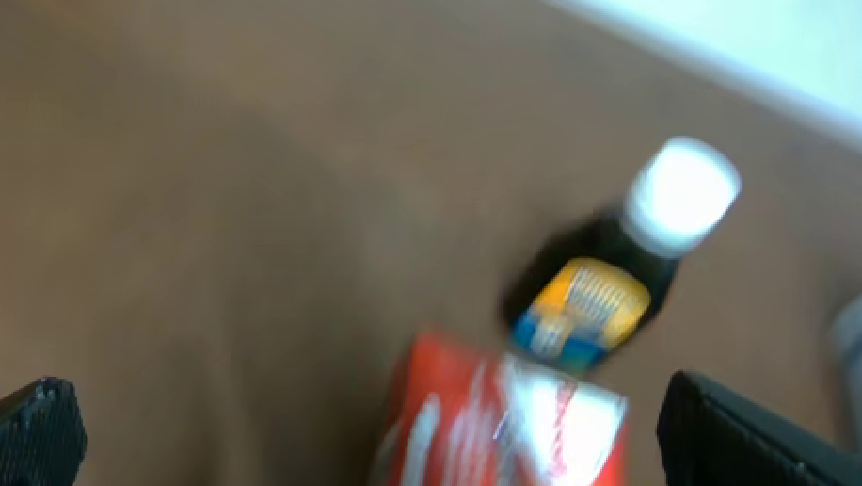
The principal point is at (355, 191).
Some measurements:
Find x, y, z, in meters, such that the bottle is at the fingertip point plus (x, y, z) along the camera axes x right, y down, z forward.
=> (0.093, 0.007, 0.148)
